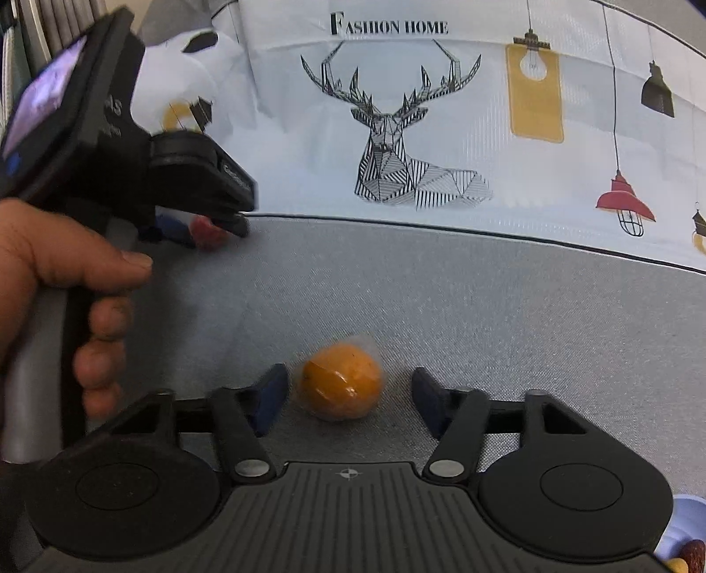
Let me know whether the orange fruit at pixel (340, 381) is farther from the camera than 0.3 meters.

No

The red fruit at pixel (207, 233) — depth? A rough figure will do. Tell me briefly.

Roughly 0.25 meters.

Where along the depth axis is the grey fabric at pixel (485, 318), counting from the camera? A rough figure will do. Answer in a sentence.

That's 0.20 meters.

Who's closer to the camera, pixel (583, 318) or pixel (338, 376)? Answer in a sentence.

The nearer one is pixel (338, 376).

how far away is pixel (423, 254) from the camera in this shot
A rough figure will do. Answer in a sentence.

It's about 0.24 meters away.

Pixel (496, 133) or pixel (274, 437): which one is nearer the camera? Answer in a sentence.

Pixel (274, 437) is closer to the camera.

how far the grey fabric at pixel (485, 318) from the orange fruit at pixel (340, 381)
A rough figure will do. Tell me briefly.

roughly 0.10 meters

